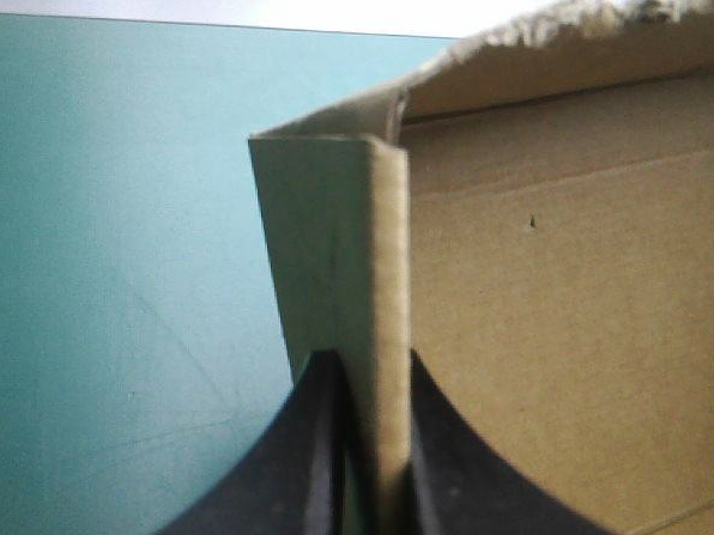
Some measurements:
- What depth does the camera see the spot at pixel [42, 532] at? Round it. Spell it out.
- Eleven inches.
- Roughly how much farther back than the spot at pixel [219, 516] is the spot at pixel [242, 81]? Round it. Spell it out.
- Sixteen inches.
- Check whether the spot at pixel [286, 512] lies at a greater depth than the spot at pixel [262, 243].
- No.
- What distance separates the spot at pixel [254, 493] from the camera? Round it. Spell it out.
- Three inches.
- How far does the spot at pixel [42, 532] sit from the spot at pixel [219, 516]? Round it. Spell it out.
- Eleven inches.
